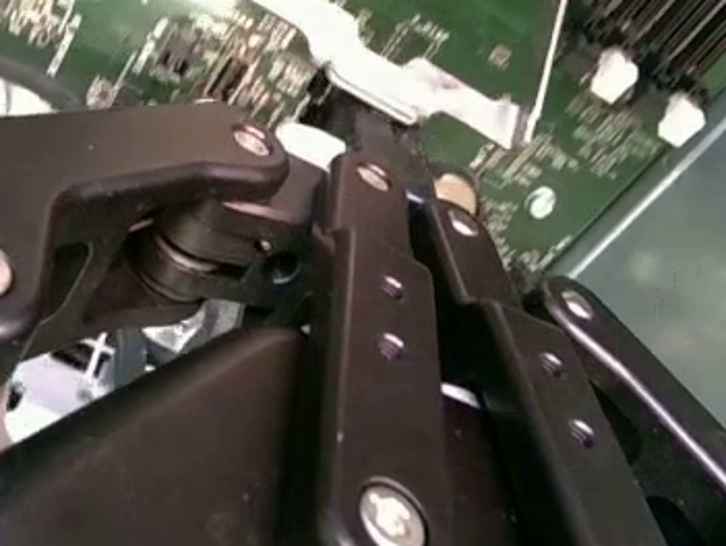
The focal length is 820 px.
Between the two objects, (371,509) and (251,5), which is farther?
(251,5)

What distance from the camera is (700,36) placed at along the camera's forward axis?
0.192 m

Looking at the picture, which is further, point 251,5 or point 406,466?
point 251,5

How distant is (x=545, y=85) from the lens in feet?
0.652

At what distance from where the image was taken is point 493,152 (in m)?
0.213

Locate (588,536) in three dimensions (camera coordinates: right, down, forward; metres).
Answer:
(0.020, 0.023, 0.078)

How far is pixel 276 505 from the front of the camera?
0.072 meters

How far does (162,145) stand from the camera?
10.4 cm

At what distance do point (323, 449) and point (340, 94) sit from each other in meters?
0.104

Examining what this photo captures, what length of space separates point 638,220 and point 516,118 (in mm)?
44

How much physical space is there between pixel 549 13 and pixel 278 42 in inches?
2.54

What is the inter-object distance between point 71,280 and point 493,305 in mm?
54

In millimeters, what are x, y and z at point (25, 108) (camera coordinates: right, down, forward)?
(-93, -45, 215)

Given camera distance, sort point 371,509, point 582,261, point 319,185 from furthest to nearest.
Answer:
point 582,261 → point 319,185 → point 371,509

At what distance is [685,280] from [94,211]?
0.146 m

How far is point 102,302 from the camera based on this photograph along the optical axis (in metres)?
0.107

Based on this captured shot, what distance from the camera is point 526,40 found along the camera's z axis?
0.638ft

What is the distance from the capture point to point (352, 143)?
145mm

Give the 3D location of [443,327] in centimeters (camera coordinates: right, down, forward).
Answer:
(1.1, 0.7, 11.6)

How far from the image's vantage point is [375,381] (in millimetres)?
81

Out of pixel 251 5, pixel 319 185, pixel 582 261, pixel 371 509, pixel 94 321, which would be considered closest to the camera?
pixel 371 509

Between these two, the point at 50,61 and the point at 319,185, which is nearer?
the point at 319,185

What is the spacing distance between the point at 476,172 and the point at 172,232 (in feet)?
0.391
